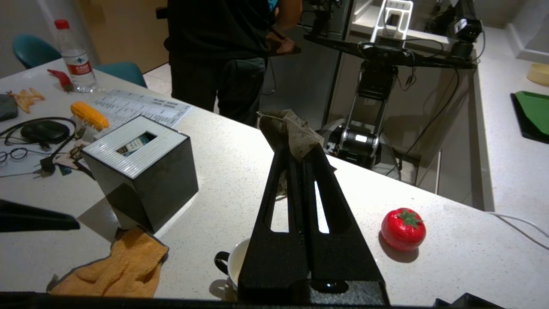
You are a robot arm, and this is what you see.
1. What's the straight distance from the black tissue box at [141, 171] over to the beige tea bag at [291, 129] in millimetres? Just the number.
404
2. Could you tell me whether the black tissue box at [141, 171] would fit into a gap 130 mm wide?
no
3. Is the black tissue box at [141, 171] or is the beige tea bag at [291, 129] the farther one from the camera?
black tissue box
